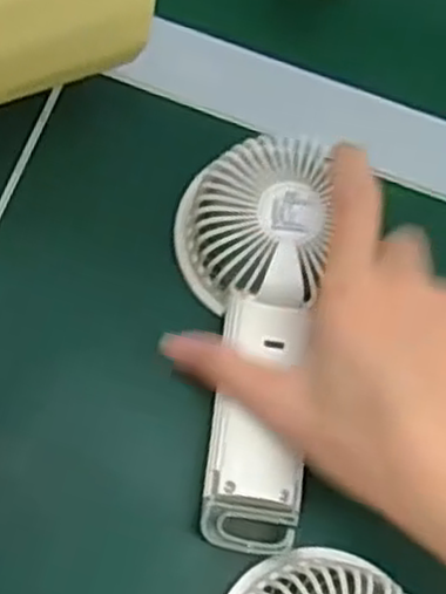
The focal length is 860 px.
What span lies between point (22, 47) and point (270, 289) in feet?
0.484

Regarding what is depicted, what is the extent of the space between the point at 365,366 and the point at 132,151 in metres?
0.167

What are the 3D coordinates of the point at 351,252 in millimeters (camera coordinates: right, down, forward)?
(49, -18, 346)

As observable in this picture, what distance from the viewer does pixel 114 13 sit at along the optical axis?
309 mm

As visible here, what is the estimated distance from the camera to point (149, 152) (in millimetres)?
423

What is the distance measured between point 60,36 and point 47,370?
0.556ft

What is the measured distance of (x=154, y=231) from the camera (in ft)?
1.403

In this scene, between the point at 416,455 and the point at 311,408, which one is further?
the point at 311,408

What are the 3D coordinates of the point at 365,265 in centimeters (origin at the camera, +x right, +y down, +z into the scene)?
(5.4, -1.3, 34.3)

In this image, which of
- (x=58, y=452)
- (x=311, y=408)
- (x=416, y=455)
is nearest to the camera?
(x=416, y=455)

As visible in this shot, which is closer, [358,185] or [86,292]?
[358,185]

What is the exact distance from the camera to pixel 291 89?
43.9cm

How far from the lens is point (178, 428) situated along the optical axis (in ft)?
1.375

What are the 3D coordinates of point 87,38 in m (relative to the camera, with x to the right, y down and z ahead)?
(-0.050, -0.096, 0.311)

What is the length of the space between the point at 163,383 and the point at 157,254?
64 mm

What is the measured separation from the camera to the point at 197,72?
425 mm

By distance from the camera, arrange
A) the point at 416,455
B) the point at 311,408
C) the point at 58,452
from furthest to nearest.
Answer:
the point at 58,452
the point at 311,408
the point at 416,455

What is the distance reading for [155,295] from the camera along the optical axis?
1.403ft

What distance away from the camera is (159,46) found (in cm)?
41.8

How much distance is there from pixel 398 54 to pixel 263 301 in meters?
0.738

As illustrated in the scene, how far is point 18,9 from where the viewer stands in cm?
28.4
